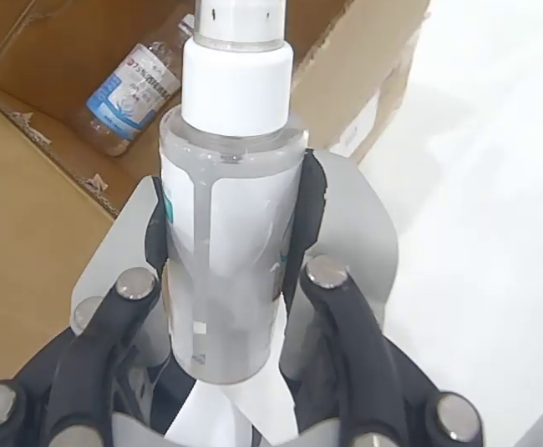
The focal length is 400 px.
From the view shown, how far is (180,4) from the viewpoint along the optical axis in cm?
46.8

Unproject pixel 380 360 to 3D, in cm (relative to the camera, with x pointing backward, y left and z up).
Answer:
(-7.6, -1.9, -2.5)

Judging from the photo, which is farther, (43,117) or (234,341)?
(43,117)

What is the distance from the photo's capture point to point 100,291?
0.088 metres

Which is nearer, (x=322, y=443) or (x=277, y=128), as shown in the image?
(x=322, y=443)

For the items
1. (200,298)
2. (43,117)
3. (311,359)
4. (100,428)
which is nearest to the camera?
(100,428)

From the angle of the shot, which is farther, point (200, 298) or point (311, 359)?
point (200, 298)

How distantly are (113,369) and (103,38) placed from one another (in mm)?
439

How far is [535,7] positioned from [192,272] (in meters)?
0.462

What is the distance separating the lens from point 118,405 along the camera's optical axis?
2.76 inches

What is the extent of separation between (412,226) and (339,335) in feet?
1.118

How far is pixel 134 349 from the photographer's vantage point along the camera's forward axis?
0.080 m

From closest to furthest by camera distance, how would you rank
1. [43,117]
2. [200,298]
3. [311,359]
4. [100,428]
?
[100,428] → [311,359] → [200,298] → [43,117]

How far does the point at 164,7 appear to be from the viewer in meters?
0.453

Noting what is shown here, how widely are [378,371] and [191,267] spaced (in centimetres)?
6.0

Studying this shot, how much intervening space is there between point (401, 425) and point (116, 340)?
52mm

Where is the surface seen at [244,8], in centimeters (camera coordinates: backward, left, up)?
(-8.6, 0.7, 4.8)

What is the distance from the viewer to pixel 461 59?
40.4 centimetres

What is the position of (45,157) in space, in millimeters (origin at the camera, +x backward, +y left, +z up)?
(-300, 184, 52)

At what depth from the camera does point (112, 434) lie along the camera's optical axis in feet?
0.203

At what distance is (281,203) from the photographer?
0.354ft

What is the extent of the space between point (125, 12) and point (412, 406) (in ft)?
1.538

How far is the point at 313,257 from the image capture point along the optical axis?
0.095m
